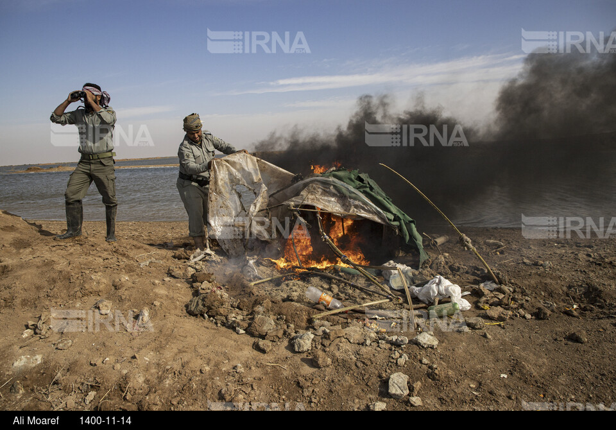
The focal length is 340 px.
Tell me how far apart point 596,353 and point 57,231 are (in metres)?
8.62

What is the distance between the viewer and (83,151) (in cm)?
498

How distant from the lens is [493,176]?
13.1 m

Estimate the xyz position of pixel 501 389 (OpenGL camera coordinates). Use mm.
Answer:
(1480, -1338, -2623)

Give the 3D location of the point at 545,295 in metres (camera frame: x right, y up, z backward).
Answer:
(2.85, -0.97, -4.11)

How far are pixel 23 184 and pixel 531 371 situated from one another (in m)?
34.4

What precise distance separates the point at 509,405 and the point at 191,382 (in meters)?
2.38

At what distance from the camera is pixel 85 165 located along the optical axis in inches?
197

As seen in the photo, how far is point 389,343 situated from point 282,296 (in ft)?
4.55

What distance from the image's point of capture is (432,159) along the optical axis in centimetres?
1280

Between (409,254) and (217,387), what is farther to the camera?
(409,254)

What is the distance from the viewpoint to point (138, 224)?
9.41 metres

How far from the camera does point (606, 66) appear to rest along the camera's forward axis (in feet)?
42.3

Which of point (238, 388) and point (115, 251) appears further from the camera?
point (115, 251)

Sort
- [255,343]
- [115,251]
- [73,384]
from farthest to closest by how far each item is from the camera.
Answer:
[115,251] > [255,343] > [73,384]

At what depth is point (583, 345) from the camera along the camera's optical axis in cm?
314

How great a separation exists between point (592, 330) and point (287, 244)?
355 cm

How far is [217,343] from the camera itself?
3152 mm

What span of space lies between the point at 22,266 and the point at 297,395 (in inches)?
137

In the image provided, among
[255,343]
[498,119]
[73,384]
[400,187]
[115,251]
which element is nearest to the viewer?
[73,384]

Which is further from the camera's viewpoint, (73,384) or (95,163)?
(95,163)

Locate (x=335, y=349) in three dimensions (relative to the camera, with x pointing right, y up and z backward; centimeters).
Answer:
(25, -122, -311)

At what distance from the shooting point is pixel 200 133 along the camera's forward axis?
17.7 ft
